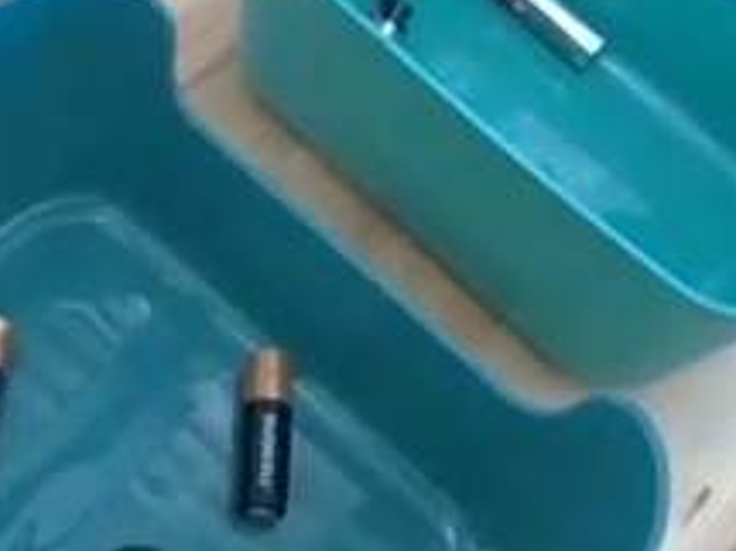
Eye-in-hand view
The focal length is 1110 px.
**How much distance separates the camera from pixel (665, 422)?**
36.2 cm

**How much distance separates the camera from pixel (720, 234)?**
40.2 cm

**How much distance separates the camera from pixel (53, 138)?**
31.2 cm

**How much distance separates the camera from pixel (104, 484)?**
29.4 cm

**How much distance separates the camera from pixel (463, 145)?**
30.5 cm

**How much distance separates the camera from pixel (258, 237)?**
31.2 cm

